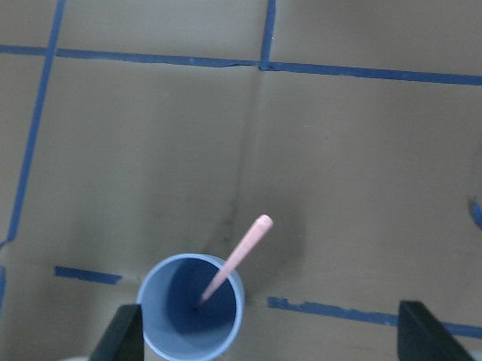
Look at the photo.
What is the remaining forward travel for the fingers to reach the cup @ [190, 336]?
0.18 m

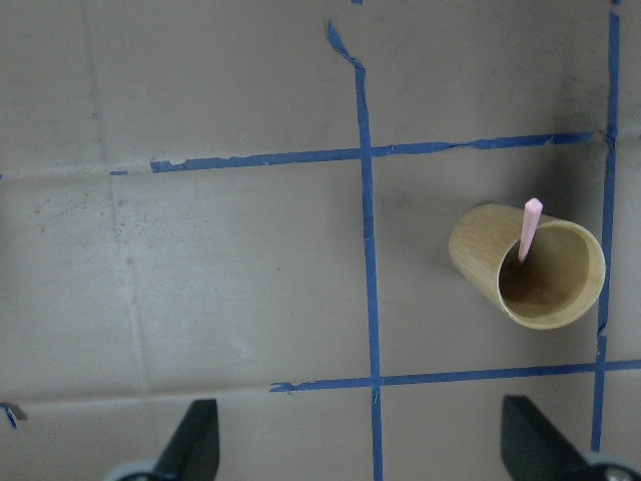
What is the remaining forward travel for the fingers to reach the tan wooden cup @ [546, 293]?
0.23 m

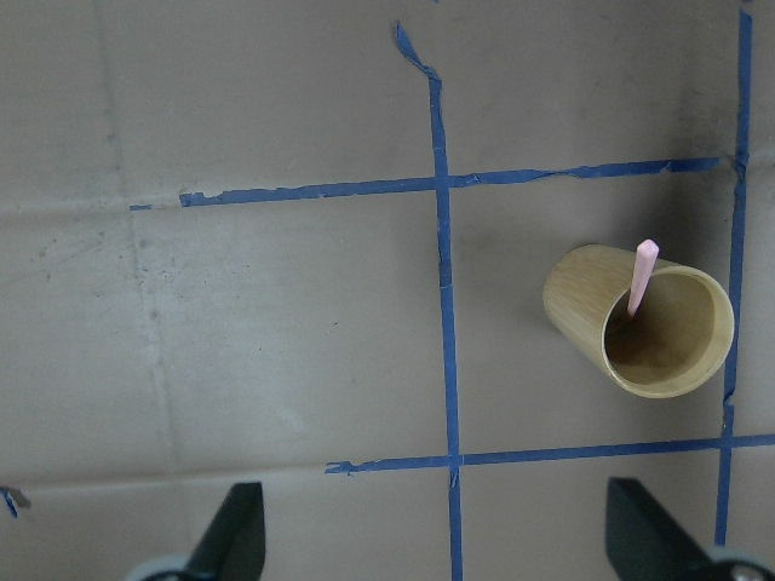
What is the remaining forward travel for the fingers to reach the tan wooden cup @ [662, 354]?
0.23 m

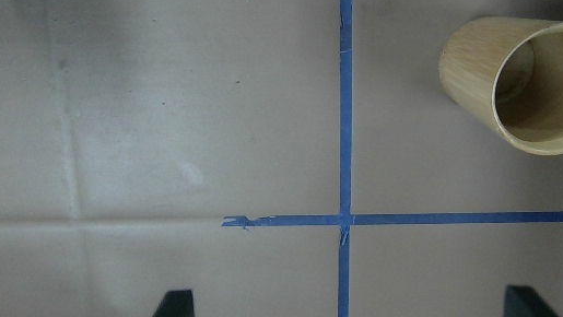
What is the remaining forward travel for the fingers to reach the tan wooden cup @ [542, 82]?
0.24 m

